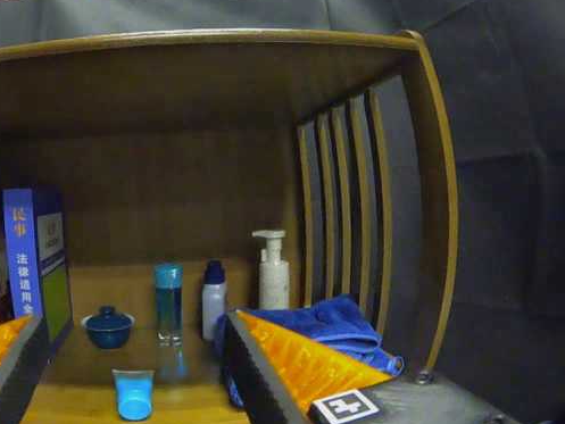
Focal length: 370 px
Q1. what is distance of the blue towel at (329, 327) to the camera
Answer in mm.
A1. 388 mm

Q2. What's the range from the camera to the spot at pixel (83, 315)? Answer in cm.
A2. 52.1 cm

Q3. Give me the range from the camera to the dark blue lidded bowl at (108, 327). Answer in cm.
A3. 43.2 cm

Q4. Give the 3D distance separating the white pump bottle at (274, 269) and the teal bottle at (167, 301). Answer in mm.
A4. 157 mm

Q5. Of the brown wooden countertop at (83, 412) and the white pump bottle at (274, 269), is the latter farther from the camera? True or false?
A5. True

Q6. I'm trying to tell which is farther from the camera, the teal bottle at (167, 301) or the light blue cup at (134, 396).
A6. The teal bottle

